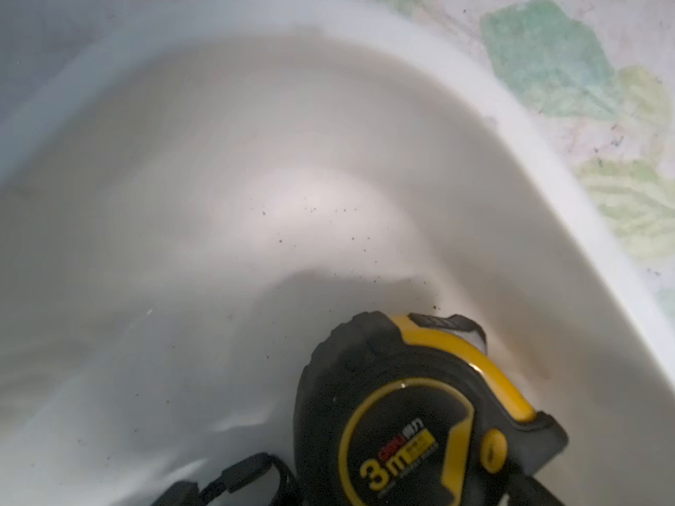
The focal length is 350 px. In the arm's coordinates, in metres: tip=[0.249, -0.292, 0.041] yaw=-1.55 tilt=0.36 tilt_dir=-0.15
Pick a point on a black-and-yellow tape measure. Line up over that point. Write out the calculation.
Black-and-yellow tape measure: pixel (420, 431)
Going straight down, the gripper lands at: (351, 484)
Offset right in the image ~ 0.016 m
Offset up in the image ~ 0.018 m
Image right, in the arm's axes = (cos(yaw), sin(yaw)) = (cos(-1.55), sin(-1.55)) = (0.021, -1.000)
Image up, in the arm's axes = (-sin(yaw), cos(yaw)) = (1.000, 0.021)
Move = offset right * image right + offset up * image up = 0.016 * (0.021, -1.000) + 0.018 * (1.000, 0.021) = (0.018, -0.016) m
New position = tip + move = (0.249, -0.292) + (0.018, -0.016) = (0.267, -0.308) m
Distance to move = sqrt(0.018**2 + (-0.016)**2) = 0.024 m
Lined up to begin with (within 0.02 m)? 0.024 >= 0.02, so no
